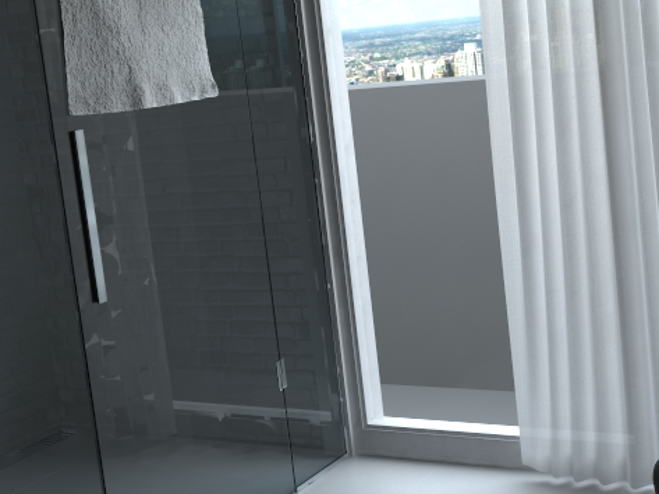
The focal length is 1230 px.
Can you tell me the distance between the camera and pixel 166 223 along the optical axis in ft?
11.2

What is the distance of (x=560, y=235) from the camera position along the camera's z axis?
12.0 feet

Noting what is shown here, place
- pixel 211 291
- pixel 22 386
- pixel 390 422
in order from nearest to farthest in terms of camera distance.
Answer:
1. pixel 22 386
2. pixel 211 291
3. pixel 390 422

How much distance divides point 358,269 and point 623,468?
3.57 feet

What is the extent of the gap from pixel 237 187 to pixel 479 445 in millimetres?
1162

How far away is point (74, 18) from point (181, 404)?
3.63 ft

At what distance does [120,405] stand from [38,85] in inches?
33.7

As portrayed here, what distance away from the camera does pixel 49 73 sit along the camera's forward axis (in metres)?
3.03

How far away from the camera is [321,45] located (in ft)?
13.1

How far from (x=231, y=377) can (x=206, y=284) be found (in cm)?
31

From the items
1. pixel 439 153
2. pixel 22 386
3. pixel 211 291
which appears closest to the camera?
pixel 22 386

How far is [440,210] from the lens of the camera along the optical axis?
13.0 ft

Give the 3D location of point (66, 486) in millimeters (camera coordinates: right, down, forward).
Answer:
(-689, 627, 3280)

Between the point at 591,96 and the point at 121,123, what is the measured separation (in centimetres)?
133

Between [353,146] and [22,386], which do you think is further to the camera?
[353,146]

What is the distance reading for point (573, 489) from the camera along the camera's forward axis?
3.73 m

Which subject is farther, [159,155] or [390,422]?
[390,422]

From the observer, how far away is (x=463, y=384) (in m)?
4.05

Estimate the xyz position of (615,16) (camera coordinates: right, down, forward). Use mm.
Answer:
(806, -653, 3424)

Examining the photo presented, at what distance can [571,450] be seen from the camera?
378 cm

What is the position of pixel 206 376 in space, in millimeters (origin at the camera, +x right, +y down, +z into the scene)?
(-352, 372, 3575)

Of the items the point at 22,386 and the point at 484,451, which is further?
the point at 484,451

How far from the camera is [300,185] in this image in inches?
157
